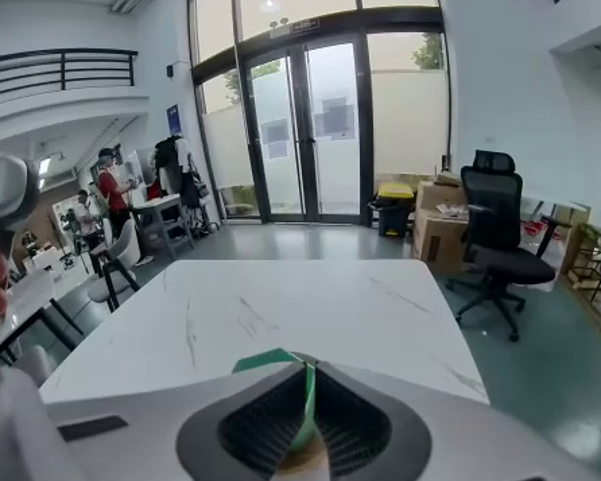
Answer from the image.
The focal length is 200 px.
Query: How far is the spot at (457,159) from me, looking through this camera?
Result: 1.77 m or so.
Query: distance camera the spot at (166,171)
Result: 2.80 m, roughly.
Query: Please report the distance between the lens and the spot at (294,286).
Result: It's about 0.40 m away.
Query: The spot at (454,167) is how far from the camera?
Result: About 1.83 m from the camera.
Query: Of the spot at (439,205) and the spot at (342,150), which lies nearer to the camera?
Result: That's the spot at (439,205).
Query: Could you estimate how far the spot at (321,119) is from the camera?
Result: That's 2.44 m.
